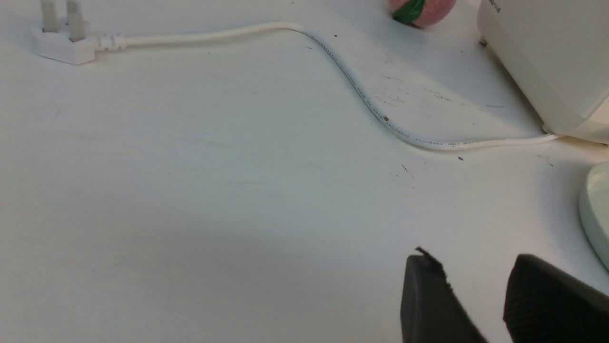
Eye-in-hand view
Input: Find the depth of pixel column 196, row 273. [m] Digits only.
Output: 0.199
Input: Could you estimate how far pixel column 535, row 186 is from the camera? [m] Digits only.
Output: 0.343
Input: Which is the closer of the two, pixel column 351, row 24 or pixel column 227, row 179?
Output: pixel column 227, row 179
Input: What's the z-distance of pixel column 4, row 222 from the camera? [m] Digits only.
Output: 0.188
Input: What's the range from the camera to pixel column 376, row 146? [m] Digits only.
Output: 0.309
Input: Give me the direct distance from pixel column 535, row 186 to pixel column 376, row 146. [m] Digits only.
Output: 0.139
